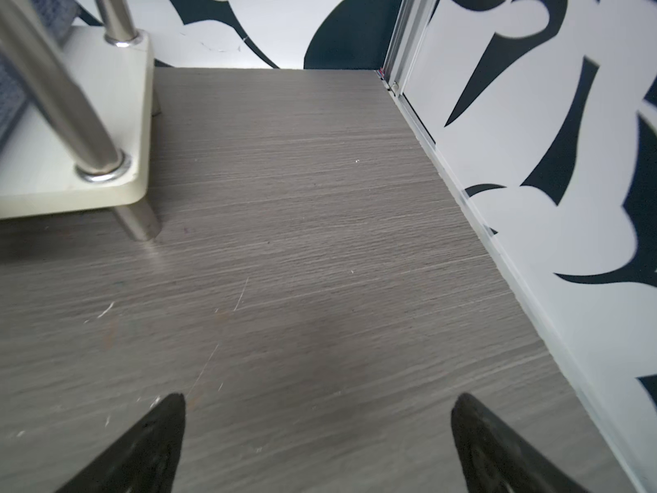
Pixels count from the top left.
straight-line distance pixel (463, 17) to pixel (650, 462) (inches) = 18
measured depth of pixel (463, 17) (inches) = 14
true distance pixel (330, 79) to pixel (23, 434) (inches) = 18
